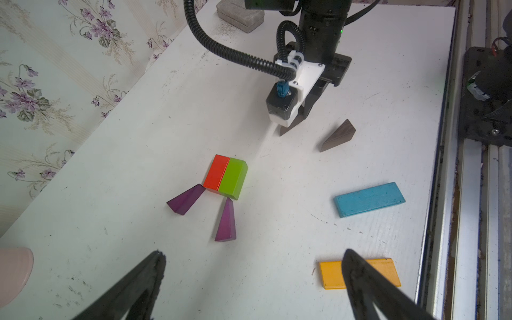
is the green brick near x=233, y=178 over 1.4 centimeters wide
Yes.

